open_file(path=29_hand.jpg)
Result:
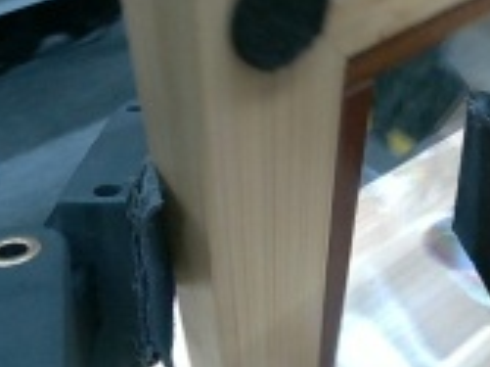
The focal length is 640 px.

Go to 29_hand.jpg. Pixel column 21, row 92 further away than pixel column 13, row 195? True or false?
true

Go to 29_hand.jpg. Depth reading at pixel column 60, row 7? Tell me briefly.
Estimated at 2.11 meters.

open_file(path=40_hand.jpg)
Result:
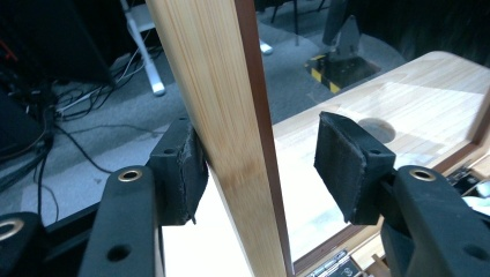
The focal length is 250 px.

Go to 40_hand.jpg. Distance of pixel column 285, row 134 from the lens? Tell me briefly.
0.35 meters.

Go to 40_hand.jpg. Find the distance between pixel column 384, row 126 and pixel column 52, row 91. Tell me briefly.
2.01 meters

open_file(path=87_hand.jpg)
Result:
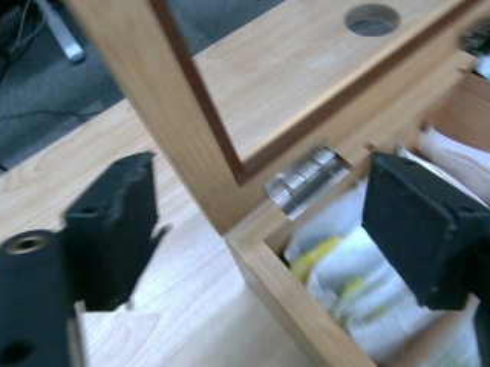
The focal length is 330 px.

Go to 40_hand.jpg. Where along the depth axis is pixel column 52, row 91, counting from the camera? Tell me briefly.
I'd estimate 1.67 meters.

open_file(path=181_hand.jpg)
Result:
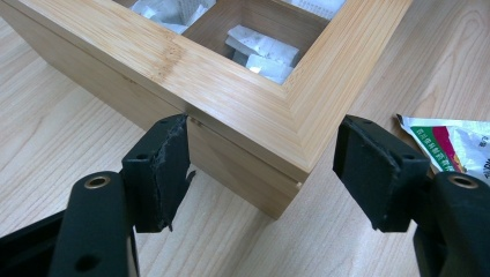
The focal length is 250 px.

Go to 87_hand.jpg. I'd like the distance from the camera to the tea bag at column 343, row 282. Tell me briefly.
About 0.16 meters from the camera.

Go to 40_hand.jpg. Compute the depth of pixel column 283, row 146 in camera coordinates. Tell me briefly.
That's 0.34 meters.

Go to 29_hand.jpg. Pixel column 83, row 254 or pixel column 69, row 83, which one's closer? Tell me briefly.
It looks like pixel column 83, row 254 is nearer.

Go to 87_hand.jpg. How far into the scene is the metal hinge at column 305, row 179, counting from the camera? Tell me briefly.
That's 0.15 meters.

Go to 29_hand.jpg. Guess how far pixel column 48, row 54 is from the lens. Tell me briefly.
2.11 meters.

